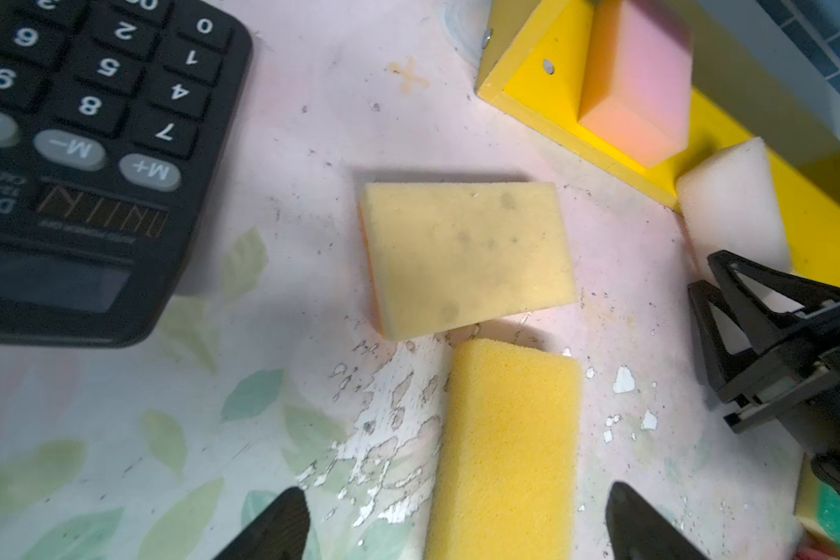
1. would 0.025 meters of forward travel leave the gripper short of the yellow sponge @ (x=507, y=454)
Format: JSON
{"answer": true}
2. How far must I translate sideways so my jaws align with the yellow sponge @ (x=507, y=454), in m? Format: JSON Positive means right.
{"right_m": 0.028}
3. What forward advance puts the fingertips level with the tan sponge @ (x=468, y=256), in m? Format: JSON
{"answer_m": 0.106}
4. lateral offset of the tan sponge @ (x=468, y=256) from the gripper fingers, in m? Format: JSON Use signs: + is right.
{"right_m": 0.009}
